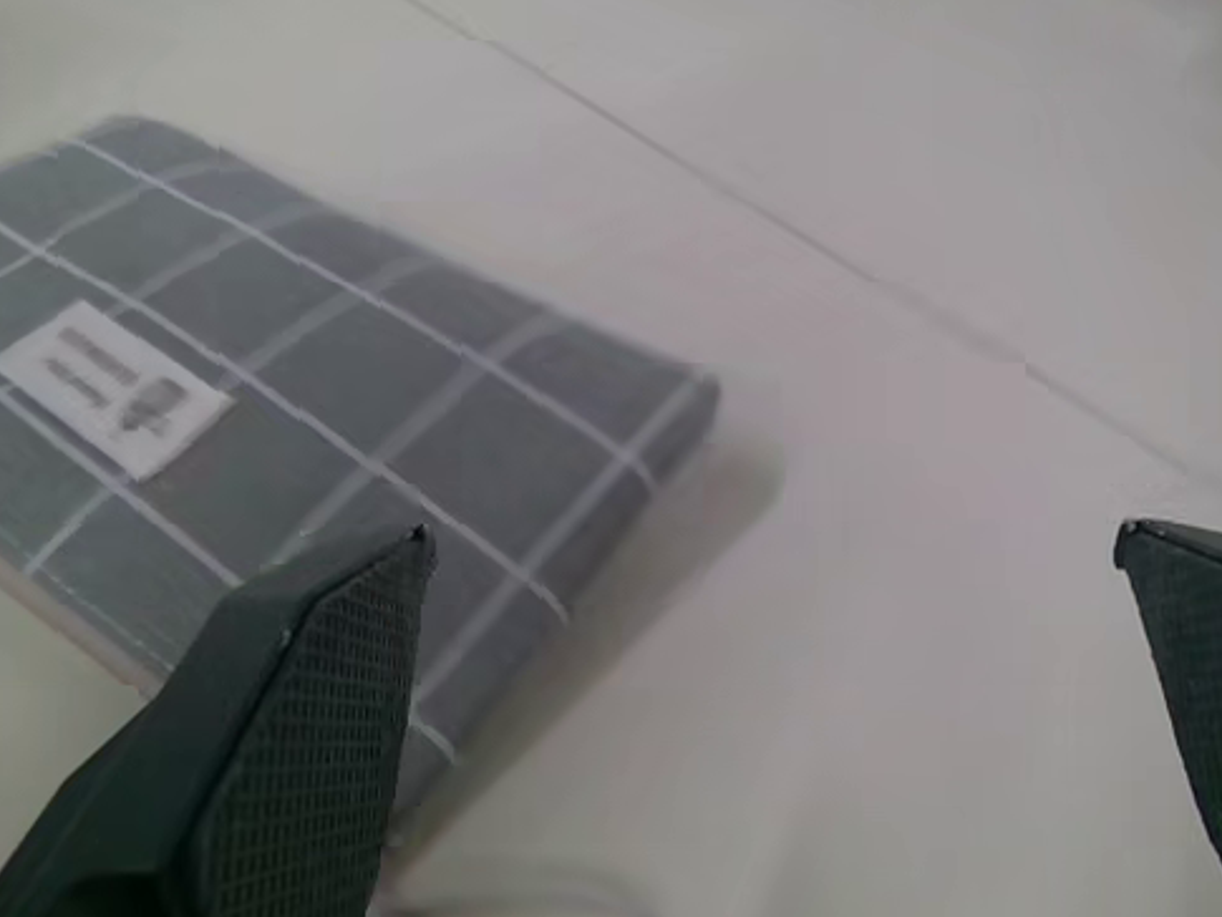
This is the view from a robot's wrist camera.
Along the viewing direction, how far away is the small white label seen at (134, 406)? Report lengths in mm. Use a full sentence. Answer: The distance from the camera to the small white label seen at (134, 406) is 215 mm.
Judging by the image, how wide do you think the small white label seen at (134, 406) is? Report lengths in mm. Use a full sentence. Answer: A grasp on the small white label seen at (134, 406) requires a jaw opening of about 26 mm.
